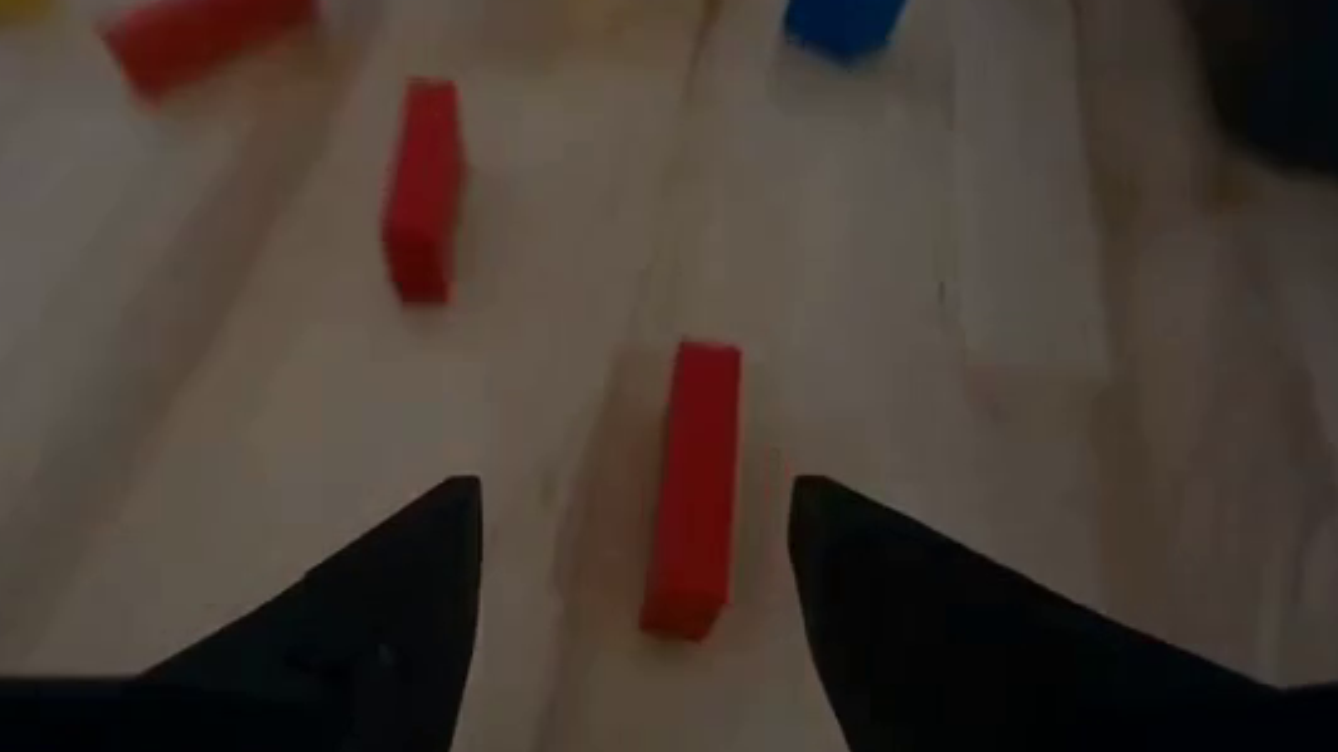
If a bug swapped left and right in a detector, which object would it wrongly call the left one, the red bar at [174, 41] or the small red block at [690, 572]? the small red block
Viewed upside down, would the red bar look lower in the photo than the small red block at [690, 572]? yes
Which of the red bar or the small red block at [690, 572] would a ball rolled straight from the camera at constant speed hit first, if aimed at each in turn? the small red block
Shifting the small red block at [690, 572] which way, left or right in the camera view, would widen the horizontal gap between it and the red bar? right
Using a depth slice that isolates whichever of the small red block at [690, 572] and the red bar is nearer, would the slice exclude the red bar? yes
